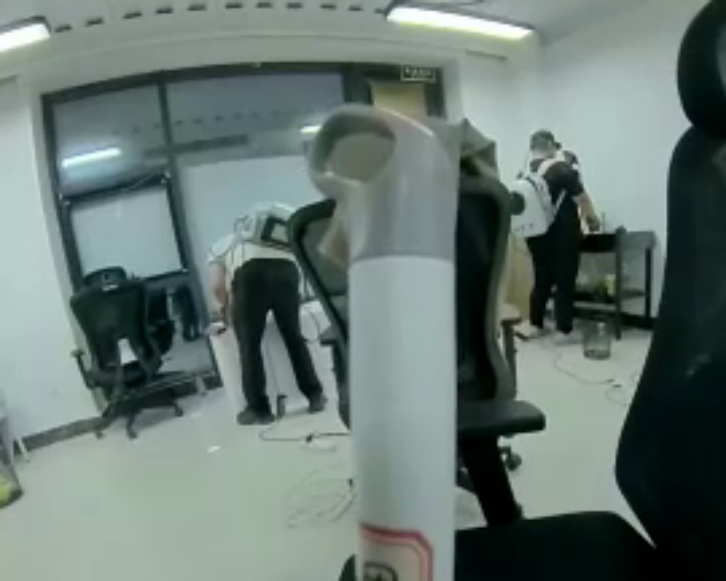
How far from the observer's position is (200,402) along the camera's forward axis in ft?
9.776

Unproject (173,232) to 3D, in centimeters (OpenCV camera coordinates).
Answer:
(-150.5, -49.8, 321.8)

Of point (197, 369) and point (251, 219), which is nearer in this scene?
point (251, 219)

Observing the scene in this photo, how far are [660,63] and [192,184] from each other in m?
3.640

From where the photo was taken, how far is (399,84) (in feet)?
12.411

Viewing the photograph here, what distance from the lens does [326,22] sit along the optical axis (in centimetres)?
317.8

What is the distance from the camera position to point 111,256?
3.064 m

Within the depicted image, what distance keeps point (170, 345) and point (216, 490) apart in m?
1.691

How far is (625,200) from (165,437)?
149.40 inches

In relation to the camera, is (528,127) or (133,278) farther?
(528,127)

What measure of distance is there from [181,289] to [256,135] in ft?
4.590

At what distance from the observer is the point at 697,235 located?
15.35 inches

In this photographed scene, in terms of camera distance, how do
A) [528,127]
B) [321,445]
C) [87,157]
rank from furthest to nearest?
[528,127], [87,157], [321,445]

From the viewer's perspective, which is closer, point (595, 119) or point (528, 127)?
point (595, 119)

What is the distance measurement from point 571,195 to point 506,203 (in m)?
2.402

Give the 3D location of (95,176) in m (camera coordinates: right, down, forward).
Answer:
(-2.084, -0.969, 3.015)

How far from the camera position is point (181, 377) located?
119.16 inches

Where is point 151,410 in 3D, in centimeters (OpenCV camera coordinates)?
(-171.5, 88.5, 301.2)

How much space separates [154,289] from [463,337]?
2806mm

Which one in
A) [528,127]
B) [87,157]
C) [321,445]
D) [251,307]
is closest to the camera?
[321,445]

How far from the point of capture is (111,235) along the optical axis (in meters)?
3.061

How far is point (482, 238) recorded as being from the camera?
2.960 ft

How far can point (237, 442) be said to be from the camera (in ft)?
6.997
